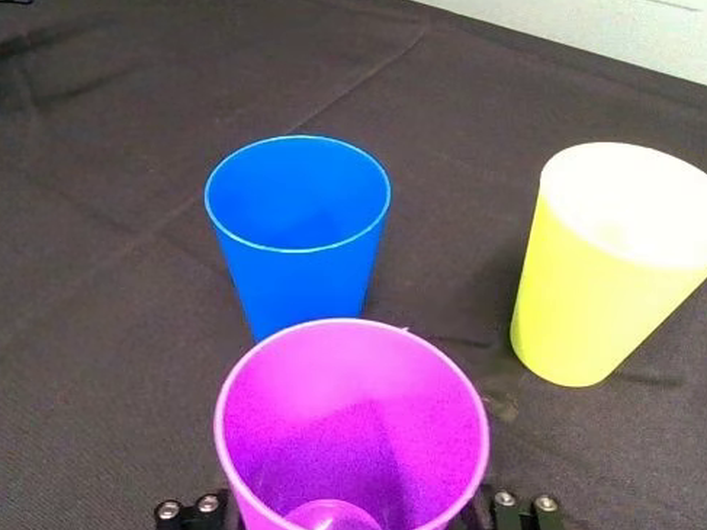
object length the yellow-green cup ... 0.090 metres
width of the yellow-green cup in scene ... 0.060 metres
